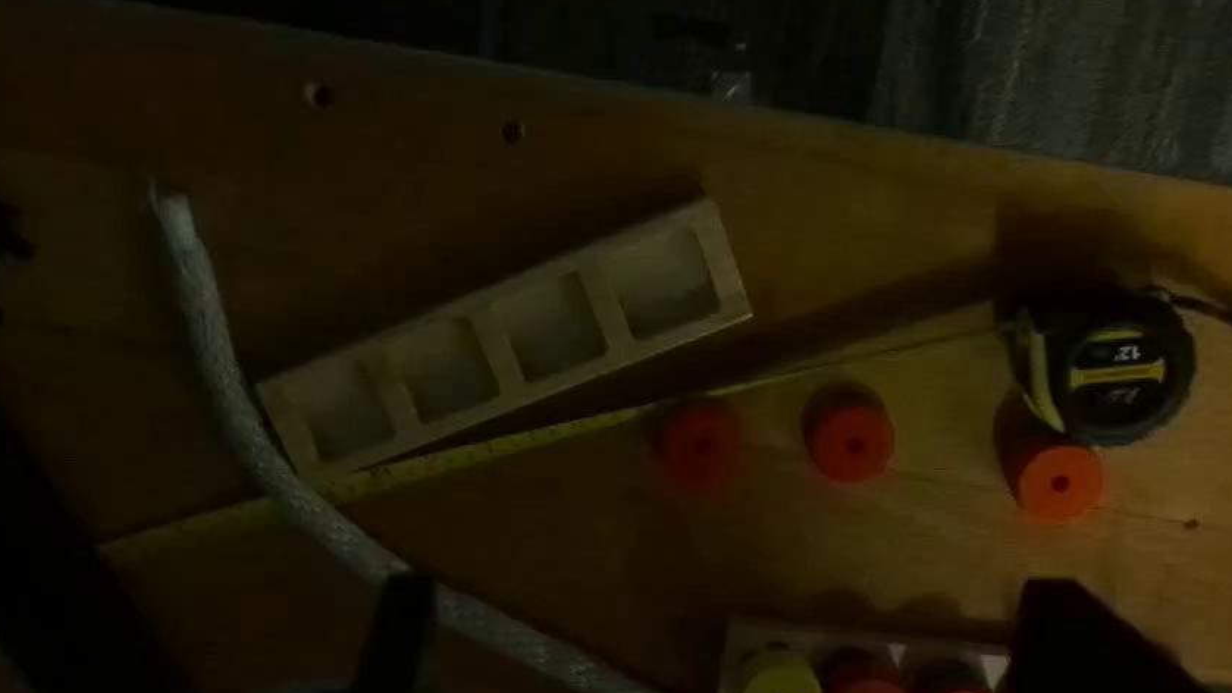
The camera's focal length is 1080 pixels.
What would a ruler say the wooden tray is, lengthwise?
21.2 centimetres

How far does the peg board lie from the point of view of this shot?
50.7 centimetres

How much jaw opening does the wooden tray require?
5.5 centimetres

